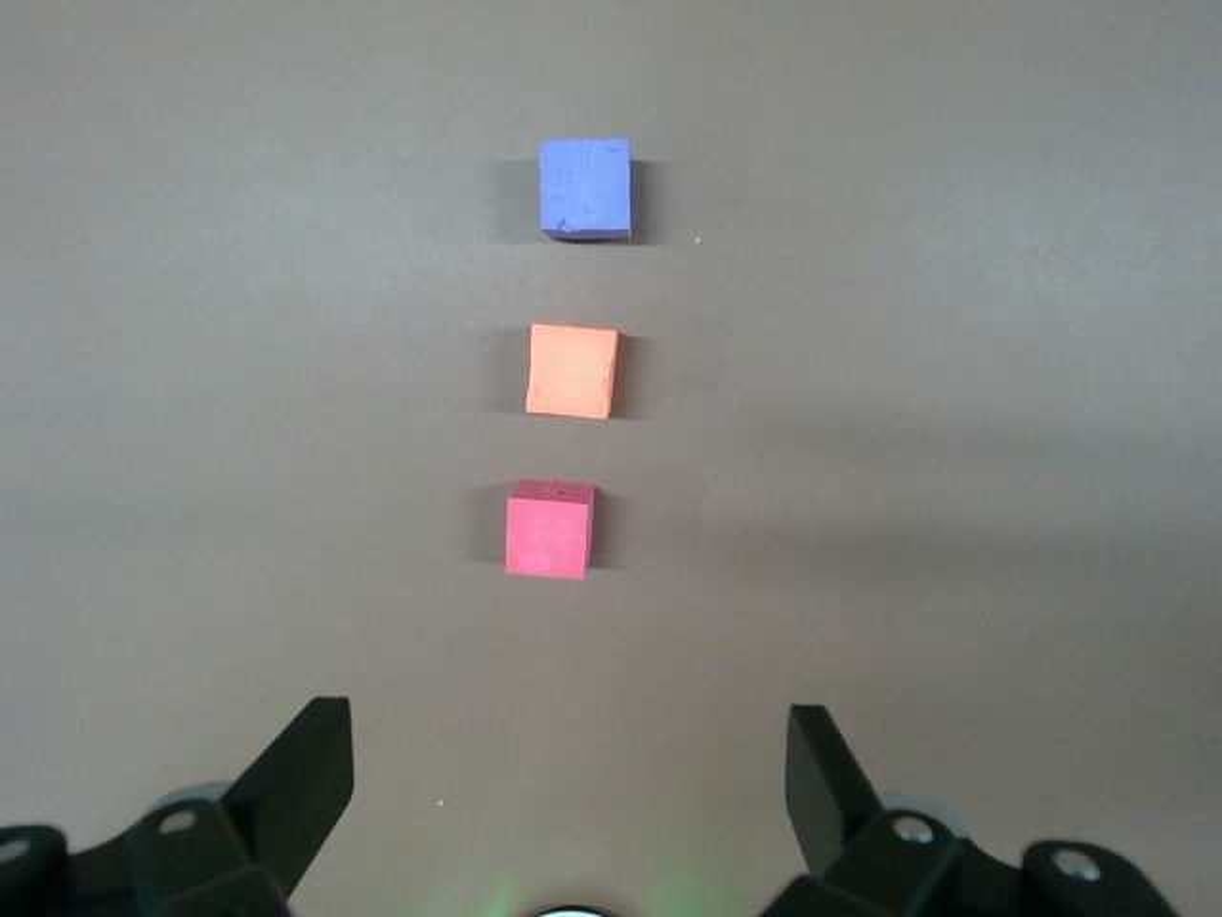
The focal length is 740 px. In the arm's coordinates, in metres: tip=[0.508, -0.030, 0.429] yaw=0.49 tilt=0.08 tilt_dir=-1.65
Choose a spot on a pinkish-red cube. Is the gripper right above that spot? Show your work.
Pinkish-red cube: pixel (550, 530)
Going straight down, the gripper lands at: (626, 461)
Error right in the image ≈ -0.055 m
Error up in the image ≈ -0.041 m
Image right, in the arm's axes = (cos(yaw), sin(yaw)) = (cos(0.49), sin(0.49)) = (0.882, 0.471)
Image up, in the arm's axes = (-sin(yaw), cos(yaw)) = (-0.471, 0.882)
Move = error right × image right + error up × image up = -0.055 × (0.882, 0.471) + (-0.041) × (-0.471, 0.882) = (-0.029, -0.062) m
Target = tip + move = (0.508, -0.030) + (-0.029, -0.062) = (0.479, -0.092) m
Length of the move = √((-0.029)² + (-0.062)²) = 0.068 m
Lined up (within 0.02 m)? 0.068 ≥ 0.02, so no
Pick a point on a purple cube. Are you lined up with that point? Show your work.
Purple cube: pixel (587, 188)
Going straight down, the gripper lands at: (626, 461)
Error right in the image ≈ -0.020 m
Error up in the image ≈ 0.196 m
Image right, in the arm's axes = (cos(yaw), sin(yaw)) = (cos(0.49), sin(0.49)) = (0.882, 0.471)
Image up, in the arm's axes = (-sin(yaw), cos(yaw)) = (-0.471, 0.882)
Move = error right × image right + error up × image up = -0.020 × (0.882, 0.471) + 0.196 × (-0.471, 0.882) = (-0.110, 0.163) m
Target = tip + move = (0.508, -0.030) + (-0.110, 0.163) = (0.398, 0.133) m
Length of the move = √((-0.110)² + 0.163²) = 0.197 m
Lined up (within 0.02 m)? 0.197 ≥ 0.02, so no
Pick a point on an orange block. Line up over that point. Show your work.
Orange block: pixel (575, 369)
Going straight down, the gripper lands at: (626, 461)
Error right in the image ≈ -0.032 m
Error up in the image ≈ 0.075 m
Image right, in the arm's axes = (cos(yaw), sin(yaw)) = (cos(0.49), sin(0.49)) = (0.882, 0.471)
Image up, in the arm's axes = (-sin(yaw), cos(yaw)) = (-0.471, 0.882)
Move = error right × image right + error up × image up = -0.032 × (0.882, 0.471) + 0.075 × (-0.471, 0.882) = (-0.064, 0.051) m
Target = tip + move = (0.508, -0.030) + (-0.064, 0.051) = (0.444, 0.021) m
Length of the move = √((-0.064)² + 0.051²) = 0.082 m
Lined up already (within 0.02 m)? 0.082 ≥ 0.02, so no
